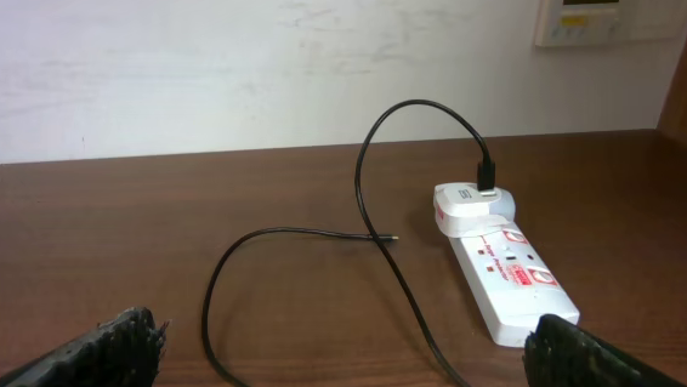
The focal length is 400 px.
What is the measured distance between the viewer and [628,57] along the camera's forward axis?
22.61 inches

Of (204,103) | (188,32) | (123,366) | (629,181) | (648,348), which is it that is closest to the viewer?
(123,366)

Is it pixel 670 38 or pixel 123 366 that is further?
pixel 670 38

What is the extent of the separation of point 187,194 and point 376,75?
311 millimetres

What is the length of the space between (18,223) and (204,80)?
11.37 inches

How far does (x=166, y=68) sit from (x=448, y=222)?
447mm

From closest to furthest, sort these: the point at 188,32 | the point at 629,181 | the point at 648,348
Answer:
1. the point at 648,348
2. the point at 629,181
3. the point at 188,32

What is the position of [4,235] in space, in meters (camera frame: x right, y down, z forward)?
(-0.382, 0.048, 0.444)

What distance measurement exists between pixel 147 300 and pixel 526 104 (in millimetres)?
572

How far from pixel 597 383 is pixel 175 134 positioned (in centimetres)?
62.8

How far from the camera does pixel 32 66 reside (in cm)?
54.7

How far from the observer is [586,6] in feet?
1.721

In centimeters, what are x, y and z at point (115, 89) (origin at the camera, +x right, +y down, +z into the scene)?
(-33.0, -15.2, 56.8)

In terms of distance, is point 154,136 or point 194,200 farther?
point 154,136

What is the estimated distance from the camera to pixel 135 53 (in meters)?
0.546

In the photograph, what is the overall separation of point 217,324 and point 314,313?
3.11 inches

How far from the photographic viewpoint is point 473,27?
544 mm

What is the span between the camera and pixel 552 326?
3.42 inches

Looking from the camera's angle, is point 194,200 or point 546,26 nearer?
point 194,200

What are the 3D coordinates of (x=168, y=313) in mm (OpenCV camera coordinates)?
(-148, 101, 335)

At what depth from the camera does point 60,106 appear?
576 millimetres

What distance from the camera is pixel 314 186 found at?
20.32 inches

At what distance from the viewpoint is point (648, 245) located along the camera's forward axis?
386 millimetres
